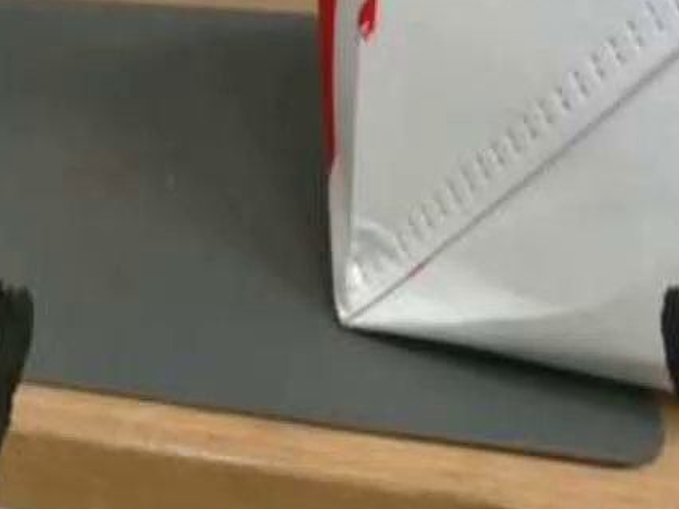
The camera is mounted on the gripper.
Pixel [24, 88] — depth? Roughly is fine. The estimated depth of pixel [24, 88] from the camera is 45 centimetres.
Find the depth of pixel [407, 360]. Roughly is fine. In camera coordinates, pixel [407, 360] has a depth of 27 centimetres.
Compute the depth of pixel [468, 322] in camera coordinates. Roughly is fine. Seen from the camera, pixel [468, 322] lies at a depth of 26 centimetres.
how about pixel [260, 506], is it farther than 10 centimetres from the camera yes
